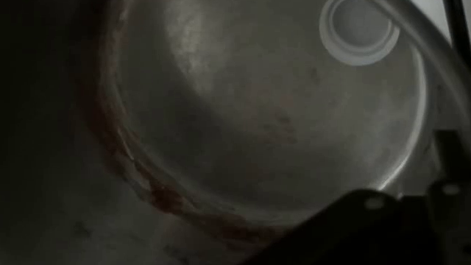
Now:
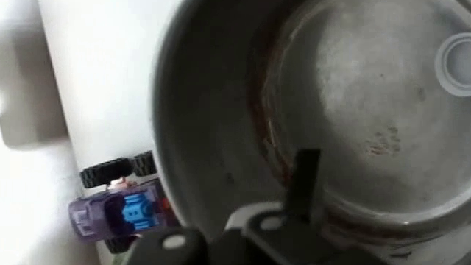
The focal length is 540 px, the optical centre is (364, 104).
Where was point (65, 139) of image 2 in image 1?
hidden
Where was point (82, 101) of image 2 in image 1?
hidden
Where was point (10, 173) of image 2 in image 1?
out of view
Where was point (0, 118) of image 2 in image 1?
out of view
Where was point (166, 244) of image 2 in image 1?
on the gripper
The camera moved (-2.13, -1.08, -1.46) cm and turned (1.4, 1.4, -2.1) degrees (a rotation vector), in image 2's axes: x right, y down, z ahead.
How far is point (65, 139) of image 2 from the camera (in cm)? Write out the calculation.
Same point in image 1: hidden, so can't triangulate
Estimated depth ≈ 37.6 cm
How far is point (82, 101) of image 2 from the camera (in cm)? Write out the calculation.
Same point in image 1: hidden, so can't triangulate
Estimated depth ≈ 35.0 cm
